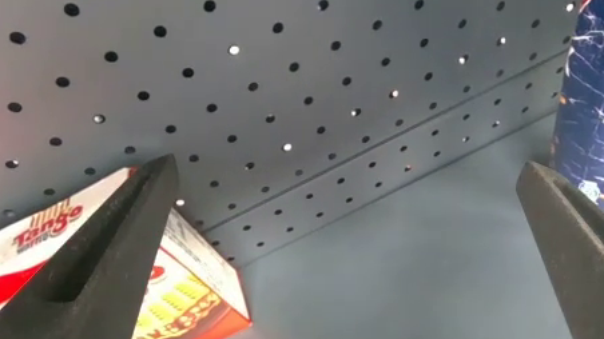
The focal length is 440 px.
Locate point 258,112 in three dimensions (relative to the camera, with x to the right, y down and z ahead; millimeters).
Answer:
(-24, -31, 247)

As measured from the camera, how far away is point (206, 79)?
0.730 feet

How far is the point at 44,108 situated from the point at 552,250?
211mm

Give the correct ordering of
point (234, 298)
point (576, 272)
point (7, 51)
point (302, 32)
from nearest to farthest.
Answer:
1. point (576, 272)
2. point (7, 51)
3. point (302, 32)
4. point (234, 298)

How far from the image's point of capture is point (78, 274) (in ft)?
0.284

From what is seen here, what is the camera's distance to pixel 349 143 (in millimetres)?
287

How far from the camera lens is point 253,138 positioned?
25.8 cm

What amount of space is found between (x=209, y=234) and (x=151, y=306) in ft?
0.217

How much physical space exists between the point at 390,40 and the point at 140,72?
0.132 meters

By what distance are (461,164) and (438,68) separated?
0.095 m

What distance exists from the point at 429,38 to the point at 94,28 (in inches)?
6.79

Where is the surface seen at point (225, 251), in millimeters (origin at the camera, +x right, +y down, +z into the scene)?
(-55, 60, 316)

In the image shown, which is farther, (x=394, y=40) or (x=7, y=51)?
(x=394, y=40)

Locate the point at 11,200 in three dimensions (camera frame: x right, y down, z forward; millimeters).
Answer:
(-151, 17, 230)

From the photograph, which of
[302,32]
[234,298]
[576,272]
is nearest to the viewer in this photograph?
[576,272]

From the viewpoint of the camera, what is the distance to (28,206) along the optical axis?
0.235 metres

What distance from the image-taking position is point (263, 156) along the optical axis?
0.886 ft

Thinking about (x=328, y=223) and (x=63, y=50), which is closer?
(x=63, y=50)

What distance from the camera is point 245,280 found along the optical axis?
325 mm

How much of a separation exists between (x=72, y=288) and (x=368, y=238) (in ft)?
0.832

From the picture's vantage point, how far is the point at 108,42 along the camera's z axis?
0.639 ft

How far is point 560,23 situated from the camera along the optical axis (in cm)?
27.7

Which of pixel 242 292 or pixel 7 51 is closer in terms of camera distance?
pixel 7 51
